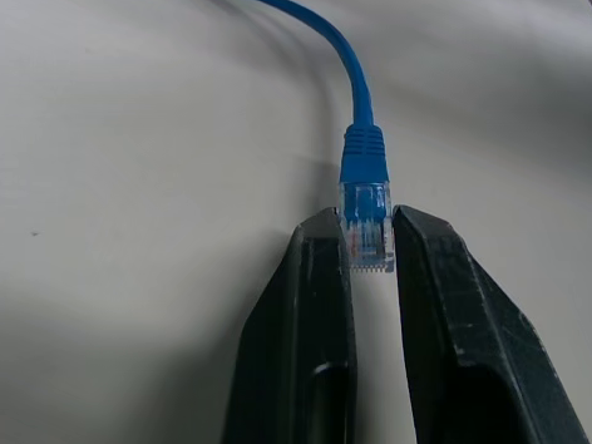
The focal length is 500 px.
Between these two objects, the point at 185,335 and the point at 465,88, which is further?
the point at 465,88

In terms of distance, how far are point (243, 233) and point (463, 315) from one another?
61 mm

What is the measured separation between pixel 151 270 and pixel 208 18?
116 millimetres

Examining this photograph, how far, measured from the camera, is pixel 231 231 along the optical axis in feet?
0.375

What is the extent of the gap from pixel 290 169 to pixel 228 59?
0.056 meters

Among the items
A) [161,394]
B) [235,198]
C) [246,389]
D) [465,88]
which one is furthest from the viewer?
[465,88]

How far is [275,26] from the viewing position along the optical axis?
18.6 centimetres

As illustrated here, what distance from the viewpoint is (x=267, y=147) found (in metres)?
0.136

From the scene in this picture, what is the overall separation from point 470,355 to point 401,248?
0.096 feet

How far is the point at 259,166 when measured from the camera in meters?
0.131

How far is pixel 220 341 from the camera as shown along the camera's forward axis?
0.311 feet

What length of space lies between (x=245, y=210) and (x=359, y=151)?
0.100ft

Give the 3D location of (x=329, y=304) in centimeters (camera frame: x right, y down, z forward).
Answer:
(0.5, 1.1, 6.7)

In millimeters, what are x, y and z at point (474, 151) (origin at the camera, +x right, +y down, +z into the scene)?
(57, -23, 155)

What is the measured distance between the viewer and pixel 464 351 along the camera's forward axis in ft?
0.201

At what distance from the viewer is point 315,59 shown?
17.5 cm

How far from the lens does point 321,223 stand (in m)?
0.086

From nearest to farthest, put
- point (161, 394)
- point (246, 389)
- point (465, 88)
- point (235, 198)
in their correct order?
point (246, 389)
point (161, 394)
point (235, 198)
point (465, 88)

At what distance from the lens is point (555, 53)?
9.12 inches

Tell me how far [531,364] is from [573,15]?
11.65 inches

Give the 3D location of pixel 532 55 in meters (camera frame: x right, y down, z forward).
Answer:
(0.112, -0.079, 0.223)

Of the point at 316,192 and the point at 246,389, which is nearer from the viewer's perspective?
the point at 246,389
